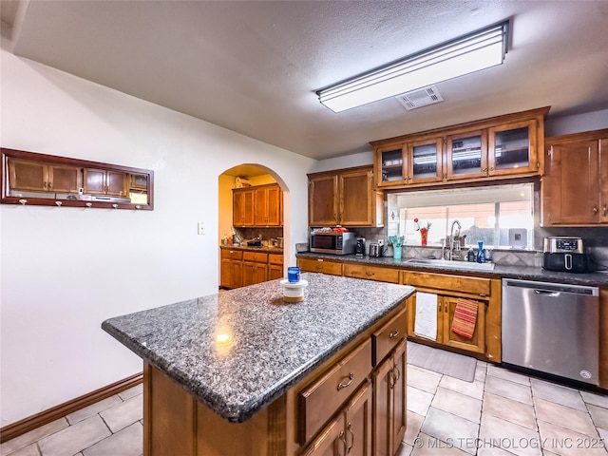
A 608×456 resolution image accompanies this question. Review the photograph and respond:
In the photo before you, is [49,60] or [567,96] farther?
[567,96]

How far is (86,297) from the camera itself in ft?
6.37

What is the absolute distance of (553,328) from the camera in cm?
218

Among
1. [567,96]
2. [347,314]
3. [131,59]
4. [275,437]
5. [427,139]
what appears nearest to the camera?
[275,437]

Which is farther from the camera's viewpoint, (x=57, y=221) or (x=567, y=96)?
(x=567, y=96)

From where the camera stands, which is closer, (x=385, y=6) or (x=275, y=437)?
(x=275, y=437)

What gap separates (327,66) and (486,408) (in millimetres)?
2576

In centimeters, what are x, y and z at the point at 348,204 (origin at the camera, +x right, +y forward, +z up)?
(59, 366, 31)

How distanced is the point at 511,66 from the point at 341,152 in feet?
7.30

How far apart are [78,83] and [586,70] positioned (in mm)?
3446

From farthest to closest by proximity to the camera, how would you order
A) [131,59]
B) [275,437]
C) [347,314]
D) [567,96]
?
[567,96] > [131,59] > [347,314] > [275,437]

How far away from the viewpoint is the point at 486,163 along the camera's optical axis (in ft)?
8.65

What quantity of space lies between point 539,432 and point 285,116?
2.94m

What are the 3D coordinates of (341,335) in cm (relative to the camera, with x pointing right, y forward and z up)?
(13, 96, -38)

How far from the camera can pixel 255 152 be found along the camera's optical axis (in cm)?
319

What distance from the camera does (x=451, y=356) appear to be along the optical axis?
2629 mm

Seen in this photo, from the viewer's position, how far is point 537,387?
2156mm

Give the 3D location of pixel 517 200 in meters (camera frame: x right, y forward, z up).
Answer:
(2.24, 2.86, 0.28)

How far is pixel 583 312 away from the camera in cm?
206

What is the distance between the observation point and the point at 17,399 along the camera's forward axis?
1.67 metres

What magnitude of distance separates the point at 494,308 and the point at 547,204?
104 cm

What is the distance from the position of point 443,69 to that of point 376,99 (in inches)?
19.5

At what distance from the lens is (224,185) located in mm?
5492
